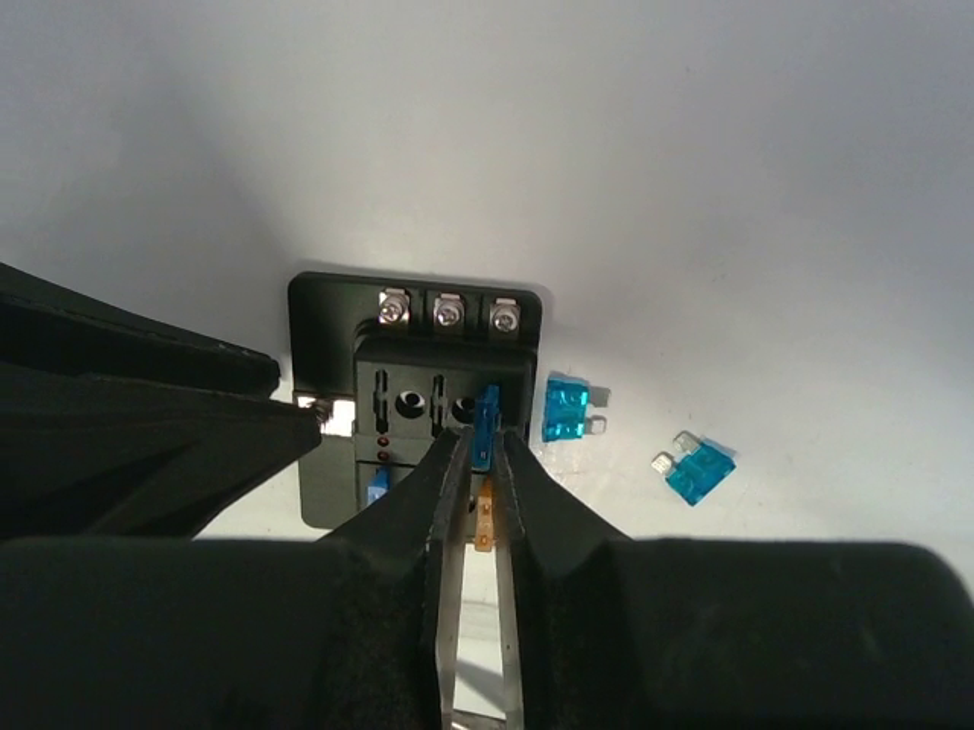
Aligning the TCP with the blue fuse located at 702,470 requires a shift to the right.
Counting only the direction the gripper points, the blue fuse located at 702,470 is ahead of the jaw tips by 0.9 centimetres.
